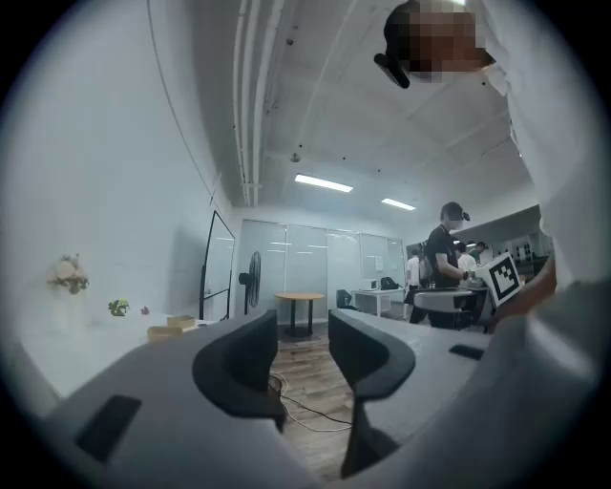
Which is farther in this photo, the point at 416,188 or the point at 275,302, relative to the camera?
the point at 416,188

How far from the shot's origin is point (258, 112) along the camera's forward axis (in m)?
1.219

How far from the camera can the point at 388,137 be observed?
2401 mm

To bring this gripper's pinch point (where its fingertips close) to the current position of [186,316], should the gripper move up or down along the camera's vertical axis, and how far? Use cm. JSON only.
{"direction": "down", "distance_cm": 42.2}

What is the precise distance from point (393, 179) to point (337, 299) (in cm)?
378.3

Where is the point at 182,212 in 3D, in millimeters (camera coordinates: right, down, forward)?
(-1186, -289, 1168)

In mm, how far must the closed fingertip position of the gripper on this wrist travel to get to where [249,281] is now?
1969

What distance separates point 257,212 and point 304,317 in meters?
2.792

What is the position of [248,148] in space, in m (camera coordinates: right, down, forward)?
(-0.766, -1.331, 1.770)

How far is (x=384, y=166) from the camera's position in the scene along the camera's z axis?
326.7cm

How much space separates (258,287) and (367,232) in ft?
12.114

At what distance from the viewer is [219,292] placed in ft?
5.424

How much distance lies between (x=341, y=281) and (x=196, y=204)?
3499 millimetres

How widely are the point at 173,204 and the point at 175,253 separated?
0.451 meters

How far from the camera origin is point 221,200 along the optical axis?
2.398m

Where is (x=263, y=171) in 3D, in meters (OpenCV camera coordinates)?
(-1.004, -1.792, 3.378)

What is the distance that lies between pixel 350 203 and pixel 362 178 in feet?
2.876

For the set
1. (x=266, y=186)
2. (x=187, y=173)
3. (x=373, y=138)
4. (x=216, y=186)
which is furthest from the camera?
(x=266, y=186)

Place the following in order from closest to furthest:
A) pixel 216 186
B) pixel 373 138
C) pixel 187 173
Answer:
pixel 187 173, pixel 216 186, pixel 373 138

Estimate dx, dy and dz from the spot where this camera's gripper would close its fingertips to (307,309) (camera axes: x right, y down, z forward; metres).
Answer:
(0.121, 1.573, 3.102)

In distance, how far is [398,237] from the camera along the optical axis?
15.568ft

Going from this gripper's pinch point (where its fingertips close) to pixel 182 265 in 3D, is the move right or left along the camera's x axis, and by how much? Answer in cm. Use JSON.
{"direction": "left", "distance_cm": 125.2}

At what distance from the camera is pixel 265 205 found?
3.553 metres

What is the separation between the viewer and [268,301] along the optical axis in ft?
9.996

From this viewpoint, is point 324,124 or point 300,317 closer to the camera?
point 324,124

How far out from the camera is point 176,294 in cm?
108.0
